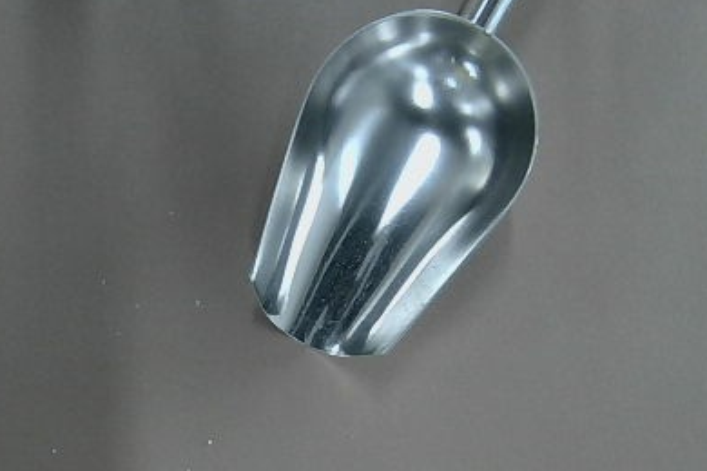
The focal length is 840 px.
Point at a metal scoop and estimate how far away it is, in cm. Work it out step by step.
Position in the image: (414, 140)
Edges: (311, 88), (528, 170)
Span in pixels = sqrt((528 - 311)^2 + (170 - 88)^2) = 232 px
Physical span ≈ 9.6 cm
Depth = focal length * physical span / span in pixels = 840 * 9.6 / 232 = 34.8 cm
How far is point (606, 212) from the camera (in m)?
0.39
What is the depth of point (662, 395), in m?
0.39
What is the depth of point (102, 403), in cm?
38.2
